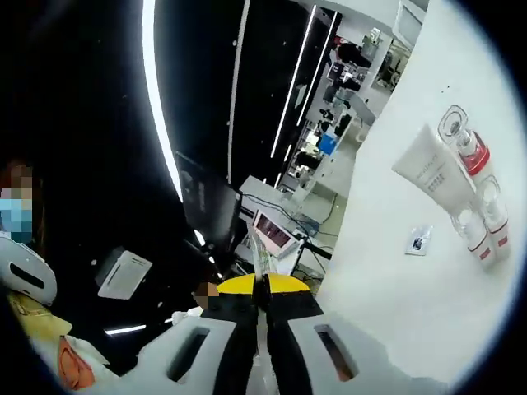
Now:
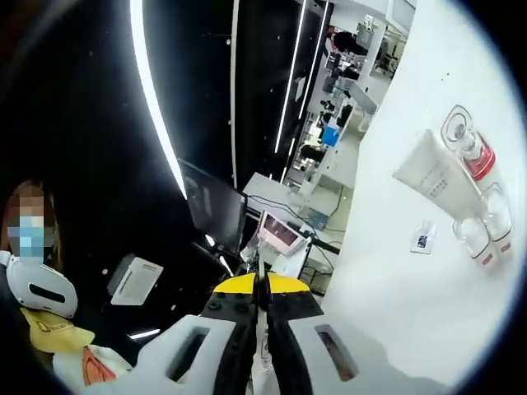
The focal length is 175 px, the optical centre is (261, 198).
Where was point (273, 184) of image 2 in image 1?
[267, 188]
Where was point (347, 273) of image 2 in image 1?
[340, 275]
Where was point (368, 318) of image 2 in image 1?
[361, 319]
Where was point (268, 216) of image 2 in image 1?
[262, 215]
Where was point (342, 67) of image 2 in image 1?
[344, 78]
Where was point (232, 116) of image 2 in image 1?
[231, 117]
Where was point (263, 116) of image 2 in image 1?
[262, 120]
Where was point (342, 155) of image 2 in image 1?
[338, 163]
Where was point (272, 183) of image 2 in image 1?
[266, 187]
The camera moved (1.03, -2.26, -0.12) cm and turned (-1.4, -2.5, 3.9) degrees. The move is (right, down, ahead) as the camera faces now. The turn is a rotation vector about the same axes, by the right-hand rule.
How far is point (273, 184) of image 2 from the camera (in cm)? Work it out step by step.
Match in image 1: (267, 188)
Lens distortion: small
With the camera's turn undone = (267, 188) rotated by (1.4, 2.5, -3.9) degrees = (274, 183)
Disparity in x = 274 - 273 = 1 px, too small to triangulate
Depth ≈ 512.7 cm
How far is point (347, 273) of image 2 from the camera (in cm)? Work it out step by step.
Match in image 1: (340, 275)
Lens distortion: too large to triangulate
Depth ≈ 48.1 cm
